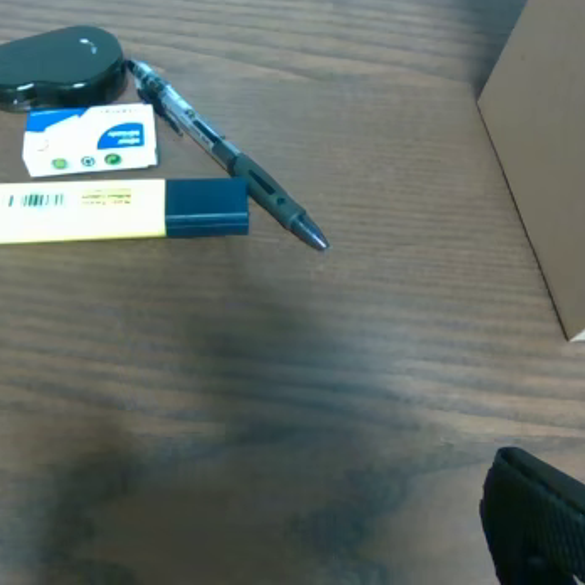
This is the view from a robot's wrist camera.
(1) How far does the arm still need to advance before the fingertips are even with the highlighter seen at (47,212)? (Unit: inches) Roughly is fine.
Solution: Approximately 5 inches
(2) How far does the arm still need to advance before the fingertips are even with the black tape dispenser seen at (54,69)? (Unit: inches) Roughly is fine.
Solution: Approximately 8 inches
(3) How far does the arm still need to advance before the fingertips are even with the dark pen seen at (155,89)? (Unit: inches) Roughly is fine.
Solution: Approximately 8 inches
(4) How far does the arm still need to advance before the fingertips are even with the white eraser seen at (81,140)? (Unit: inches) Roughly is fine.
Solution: Approximately 7 inches
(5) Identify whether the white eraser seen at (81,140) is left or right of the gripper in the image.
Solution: Left
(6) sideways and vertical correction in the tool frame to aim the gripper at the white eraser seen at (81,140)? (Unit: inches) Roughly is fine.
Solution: Left by 2 inches, up by 1 inch
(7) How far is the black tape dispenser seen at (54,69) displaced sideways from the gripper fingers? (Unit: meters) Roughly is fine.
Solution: Left by 0.08 meters
